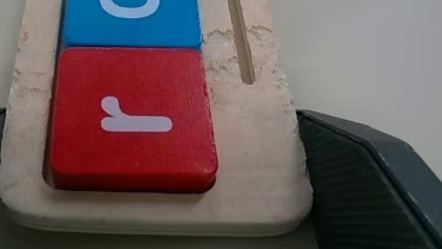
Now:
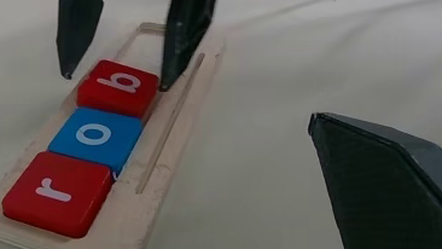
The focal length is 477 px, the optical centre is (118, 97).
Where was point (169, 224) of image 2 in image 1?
hidden
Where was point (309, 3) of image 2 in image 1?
out of view
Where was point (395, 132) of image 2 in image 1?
on the gripper
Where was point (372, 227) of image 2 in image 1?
on the gripper
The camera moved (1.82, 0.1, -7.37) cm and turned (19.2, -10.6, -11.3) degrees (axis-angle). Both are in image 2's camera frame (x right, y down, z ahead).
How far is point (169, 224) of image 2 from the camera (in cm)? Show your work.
Match in image 1: hidden, so can't triangulate
Estimated depth ~ 19.5 cm
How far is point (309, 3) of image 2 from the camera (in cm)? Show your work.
Match in image 1: out of view, so can't triangulate
Estimated depth ~ 34.5 cm
